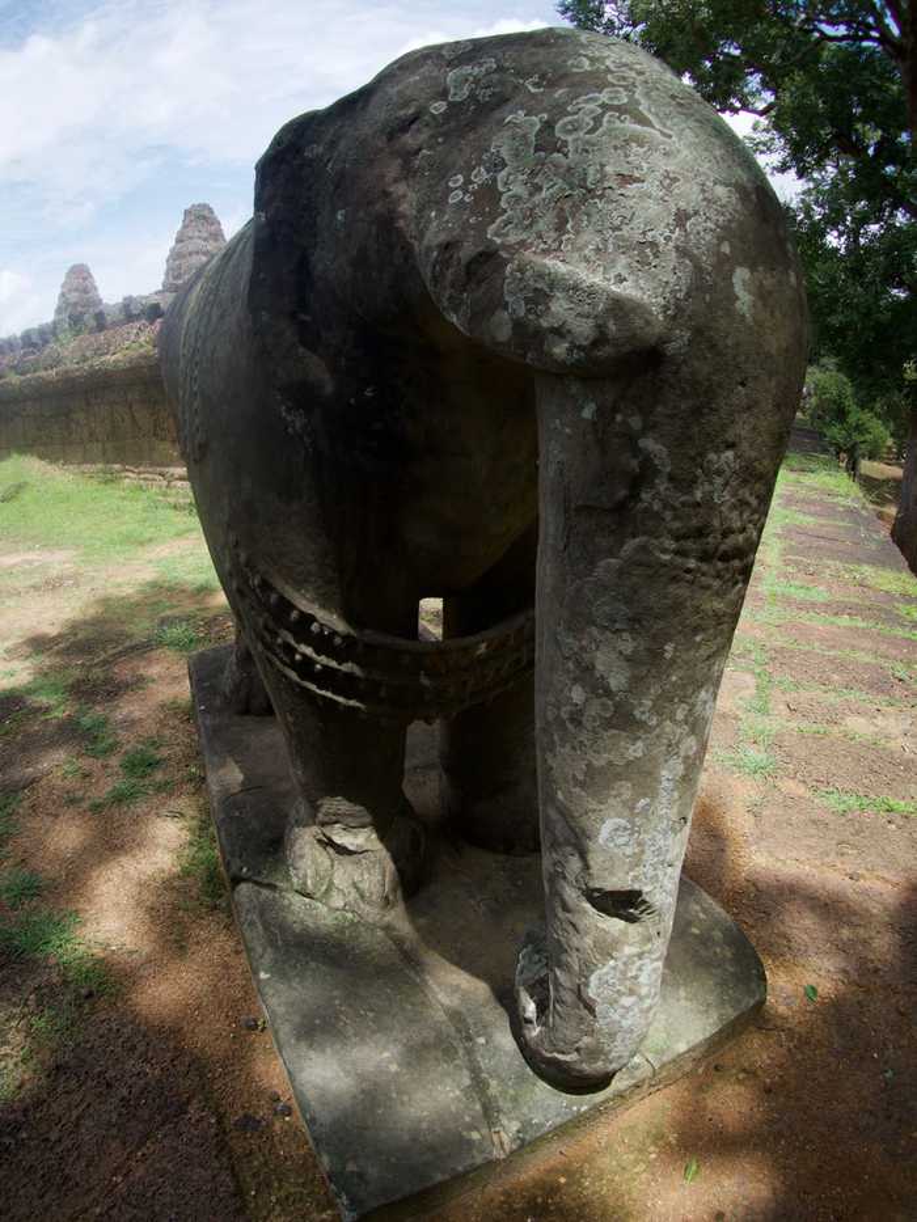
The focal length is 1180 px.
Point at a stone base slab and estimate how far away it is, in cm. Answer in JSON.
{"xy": [426, 985], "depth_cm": 247.3}
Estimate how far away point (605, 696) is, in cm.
173.9
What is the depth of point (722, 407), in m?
1.588
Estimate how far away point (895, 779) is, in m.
3.667
